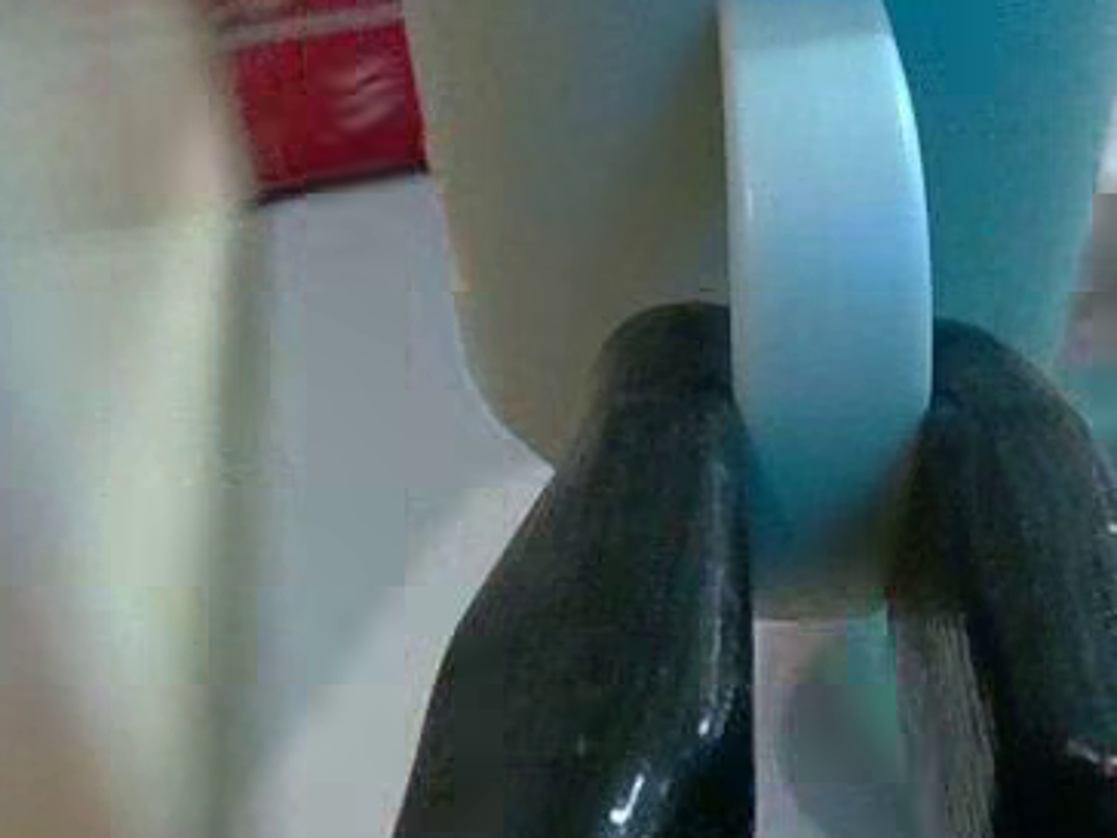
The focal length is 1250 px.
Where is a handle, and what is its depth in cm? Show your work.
Position in the image: (823, 290)
Endpoints: (728, 288), (930, 281)
Size in pixels = sqrt((930 - 728)**2 + (288 - 281)**2) = 202 px
Actual size ~ 1.3 cm
Depth = focal length * actual size / size in pixels = 1250 * 1.3 / 202 = 8.0 cm
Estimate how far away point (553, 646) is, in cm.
6.3
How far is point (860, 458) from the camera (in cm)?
8.1
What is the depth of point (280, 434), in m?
0.450
